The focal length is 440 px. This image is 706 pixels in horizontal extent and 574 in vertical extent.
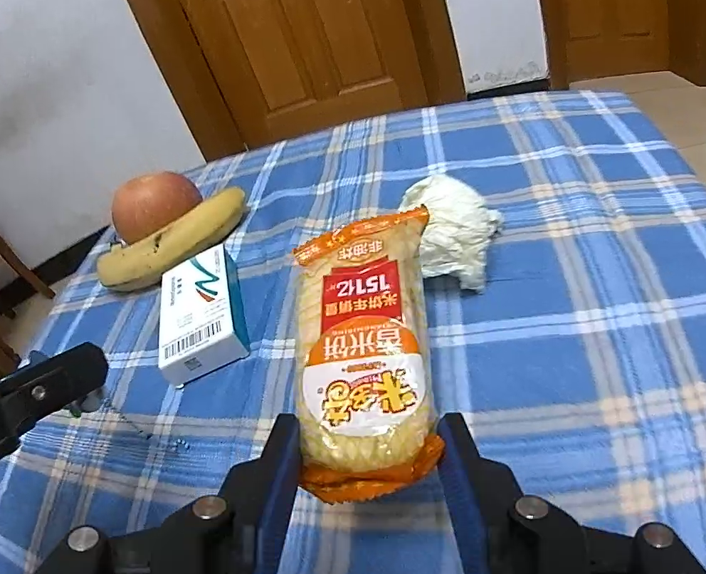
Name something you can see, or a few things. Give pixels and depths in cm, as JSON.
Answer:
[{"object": "crumpled white tissue", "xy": [454, 228], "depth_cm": 20.2}, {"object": "orange rice-cracker packet", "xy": [361, 347], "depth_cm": 12.4}, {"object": "blue checked tablecloth", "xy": [579, 362], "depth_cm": 16.9}]

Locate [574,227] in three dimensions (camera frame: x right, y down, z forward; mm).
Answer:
(126, -35, 225)

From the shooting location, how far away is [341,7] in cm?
141.7

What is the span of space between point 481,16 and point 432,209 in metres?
1.468

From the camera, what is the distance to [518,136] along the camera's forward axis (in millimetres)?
311

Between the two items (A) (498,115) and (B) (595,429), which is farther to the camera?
(A) (498,115)

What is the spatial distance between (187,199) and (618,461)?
33.5cm

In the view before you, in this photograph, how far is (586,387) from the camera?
16.0 cm

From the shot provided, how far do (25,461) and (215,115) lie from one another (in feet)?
5.019

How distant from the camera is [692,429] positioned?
12.8cm

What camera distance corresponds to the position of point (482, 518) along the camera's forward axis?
0.072m

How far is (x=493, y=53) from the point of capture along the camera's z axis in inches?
54.34

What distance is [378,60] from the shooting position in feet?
5.154

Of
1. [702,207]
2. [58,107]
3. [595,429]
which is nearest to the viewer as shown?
[595,429]

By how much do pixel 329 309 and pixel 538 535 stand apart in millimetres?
91

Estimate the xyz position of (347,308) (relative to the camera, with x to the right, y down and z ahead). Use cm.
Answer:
(-0.2, 0.7, 13.3)

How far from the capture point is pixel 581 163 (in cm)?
26.5

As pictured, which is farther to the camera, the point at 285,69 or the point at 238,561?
the point at 285,69
